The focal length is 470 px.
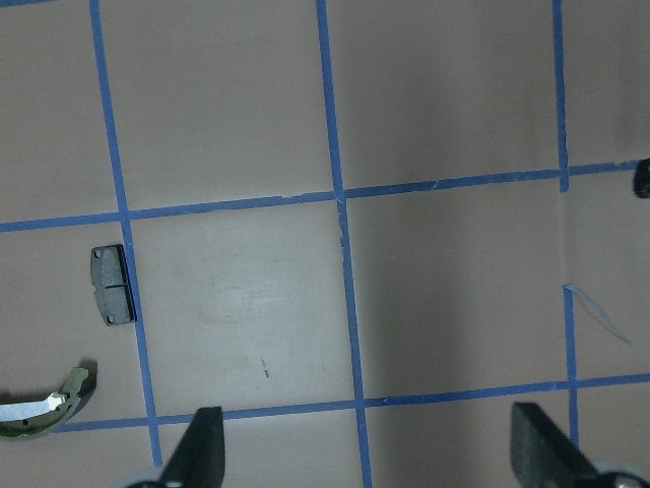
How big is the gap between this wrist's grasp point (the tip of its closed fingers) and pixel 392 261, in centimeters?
36.9

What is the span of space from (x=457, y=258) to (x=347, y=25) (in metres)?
0.275

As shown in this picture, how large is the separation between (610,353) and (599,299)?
0.064 metres

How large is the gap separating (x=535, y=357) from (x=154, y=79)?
519 mm

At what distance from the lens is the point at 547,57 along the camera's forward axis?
49.5cm

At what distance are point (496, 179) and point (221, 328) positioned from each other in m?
0.345

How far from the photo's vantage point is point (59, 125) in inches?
20.18

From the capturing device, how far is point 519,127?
50.4cm

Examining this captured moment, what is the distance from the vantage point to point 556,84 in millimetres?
498

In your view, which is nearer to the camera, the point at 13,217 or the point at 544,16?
the point at 544,16

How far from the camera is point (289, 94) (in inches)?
19.85

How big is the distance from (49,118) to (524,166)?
20.40 inches

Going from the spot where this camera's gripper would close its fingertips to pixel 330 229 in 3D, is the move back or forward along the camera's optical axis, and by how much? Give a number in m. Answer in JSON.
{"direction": "forward", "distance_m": 0.359}

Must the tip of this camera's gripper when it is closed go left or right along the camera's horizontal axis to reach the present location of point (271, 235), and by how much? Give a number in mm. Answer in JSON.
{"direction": "left", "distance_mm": 74}

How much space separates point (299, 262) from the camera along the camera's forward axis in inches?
20.63

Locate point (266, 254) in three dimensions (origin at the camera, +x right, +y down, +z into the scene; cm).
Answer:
(-6.8, 1.0, 52.4)

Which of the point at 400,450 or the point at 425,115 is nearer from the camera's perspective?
the point at 425,115

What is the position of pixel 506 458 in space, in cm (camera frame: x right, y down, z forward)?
(20.6, 24.5, 54.4)

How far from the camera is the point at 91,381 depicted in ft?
1.753

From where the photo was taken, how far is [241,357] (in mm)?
537

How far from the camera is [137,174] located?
517 mm

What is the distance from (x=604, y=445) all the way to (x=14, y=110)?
761 millimetres

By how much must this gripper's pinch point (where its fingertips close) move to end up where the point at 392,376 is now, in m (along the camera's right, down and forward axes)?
(0.061, 0.091, 0.376)

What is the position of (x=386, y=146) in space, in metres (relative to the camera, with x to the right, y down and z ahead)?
(0.063, -0.107, 0.509)
